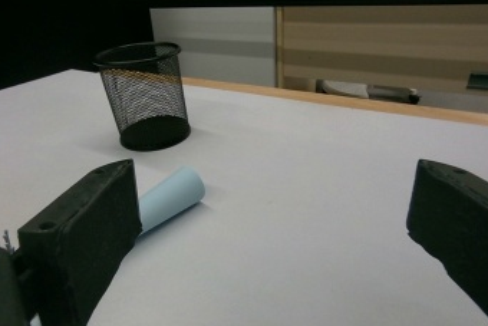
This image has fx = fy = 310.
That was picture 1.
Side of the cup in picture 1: left.
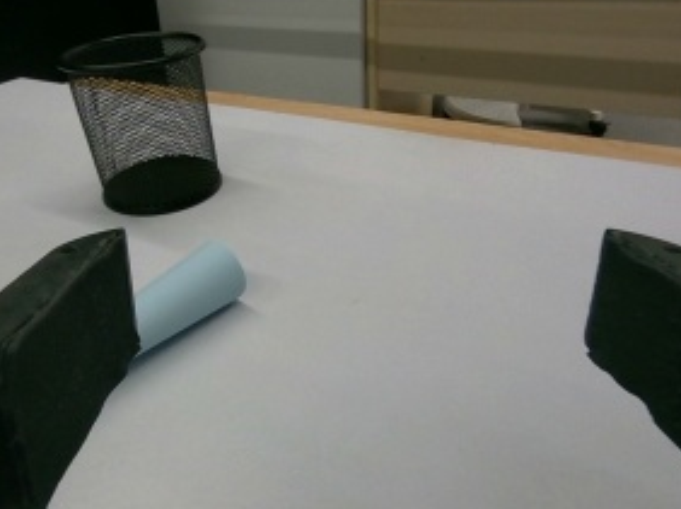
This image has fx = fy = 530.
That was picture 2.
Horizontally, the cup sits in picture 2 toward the left.
